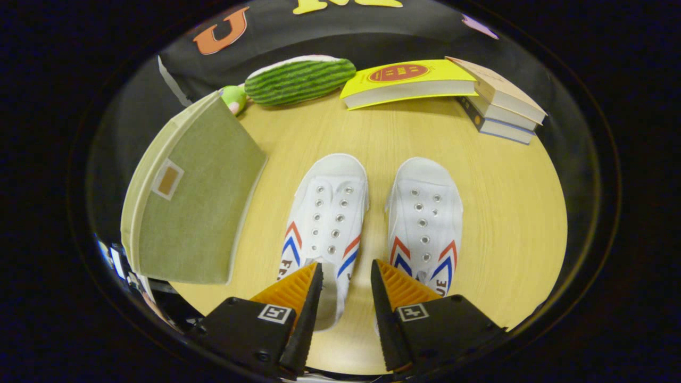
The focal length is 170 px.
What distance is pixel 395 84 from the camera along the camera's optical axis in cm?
23.9

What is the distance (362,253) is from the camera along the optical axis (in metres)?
0.20

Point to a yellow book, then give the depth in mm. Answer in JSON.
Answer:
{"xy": [407, 80], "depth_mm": 230}

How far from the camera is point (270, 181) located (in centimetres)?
26.6

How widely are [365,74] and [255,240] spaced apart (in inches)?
18.29

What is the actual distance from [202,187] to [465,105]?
1.671 ft

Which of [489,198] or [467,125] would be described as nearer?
[489,198]

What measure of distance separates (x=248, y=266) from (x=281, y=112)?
391 mm

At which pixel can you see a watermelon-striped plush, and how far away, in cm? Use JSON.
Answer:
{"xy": [297, 80], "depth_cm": 28.3}

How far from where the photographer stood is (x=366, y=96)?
0.28 metres

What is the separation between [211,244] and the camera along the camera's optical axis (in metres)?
0.17

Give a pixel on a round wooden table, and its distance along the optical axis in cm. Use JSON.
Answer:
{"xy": [479, 212], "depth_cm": 18.2}

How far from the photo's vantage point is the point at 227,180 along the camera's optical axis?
0.20m

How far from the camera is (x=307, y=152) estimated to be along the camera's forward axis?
28.2 cm

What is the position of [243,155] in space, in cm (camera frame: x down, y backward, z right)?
(-6.9, -22.6, -15.8)

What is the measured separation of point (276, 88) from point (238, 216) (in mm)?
325

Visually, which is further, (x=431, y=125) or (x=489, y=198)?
(x=431, y=125)

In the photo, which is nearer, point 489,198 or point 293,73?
point 489,198

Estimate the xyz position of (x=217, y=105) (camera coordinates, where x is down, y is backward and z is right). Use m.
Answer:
(-0.132, -0.144, -0.167)

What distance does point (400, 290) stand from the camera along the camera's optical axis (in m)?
0.09
